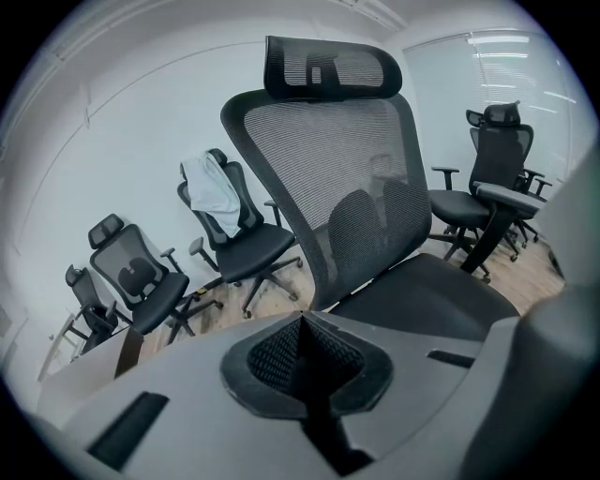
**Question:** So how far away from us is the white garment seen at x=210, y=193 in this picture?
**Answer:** roughly 86.5 cm

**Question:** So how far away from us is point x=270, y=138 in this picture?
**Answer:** roughly 23.1 cm

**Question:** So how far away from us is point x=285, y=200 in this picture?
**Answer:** roughly 24.8 cm

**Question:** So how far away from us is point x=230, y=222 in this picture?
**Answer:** roughly 98.9 cm

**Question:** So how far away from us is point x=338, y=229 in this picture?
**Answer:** roughly 29.0 cm

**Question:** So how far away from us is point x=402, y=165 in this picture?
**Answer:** roughly 30.7 cm

